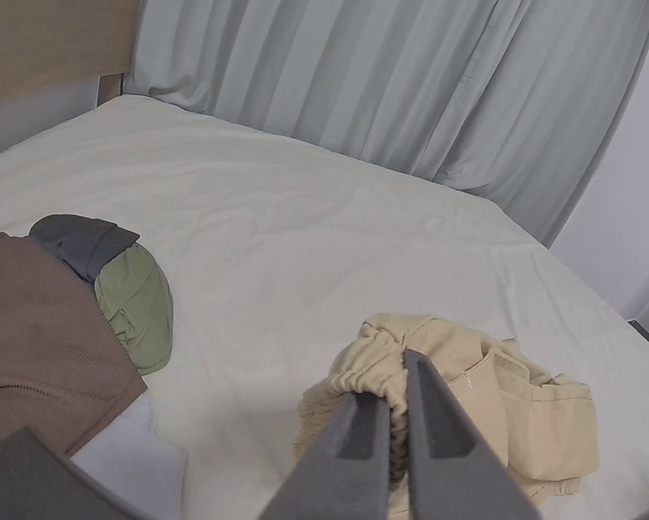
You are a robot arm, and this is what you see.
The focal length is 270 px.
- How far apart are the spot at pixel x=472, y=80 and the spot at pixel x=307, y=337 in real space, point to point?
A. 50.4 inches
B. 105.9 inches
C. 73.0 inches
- A
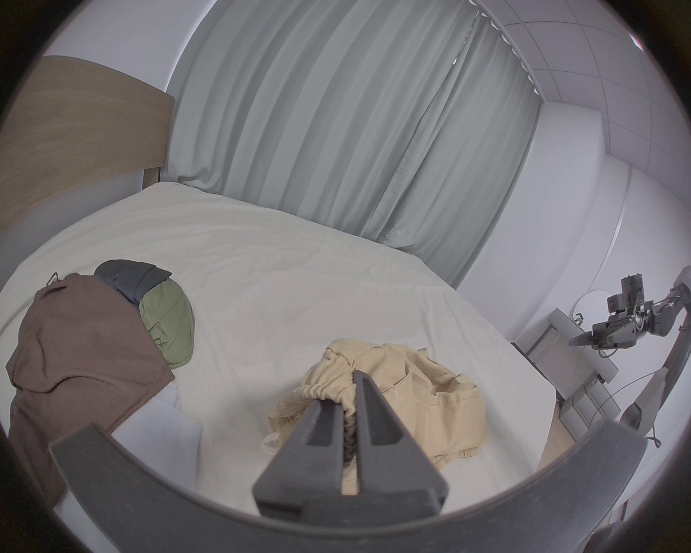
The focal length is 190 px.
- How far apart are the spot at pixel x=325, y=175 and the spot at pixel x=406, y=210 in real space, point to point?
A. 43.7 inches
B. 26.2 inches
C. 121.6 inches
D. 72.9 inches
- B
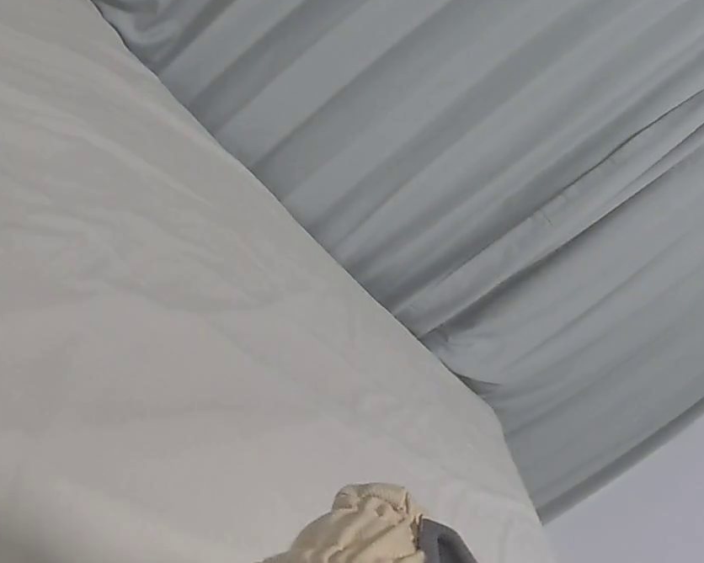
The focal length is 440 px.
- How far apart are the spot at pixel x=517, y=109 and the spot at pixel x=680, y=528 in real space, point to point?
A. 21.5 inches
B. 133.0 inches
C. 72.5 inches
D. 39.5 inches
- C
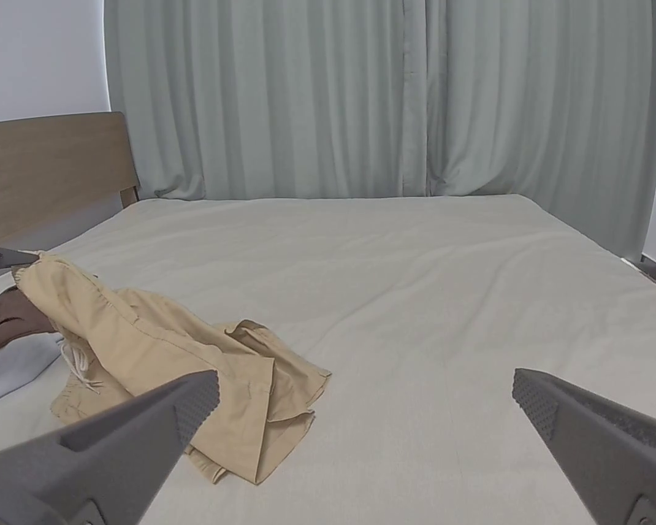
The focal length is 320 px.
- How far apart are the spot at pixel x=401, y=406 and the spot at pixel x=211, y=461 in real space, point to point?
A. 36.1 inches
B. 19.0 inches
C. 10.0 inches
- C
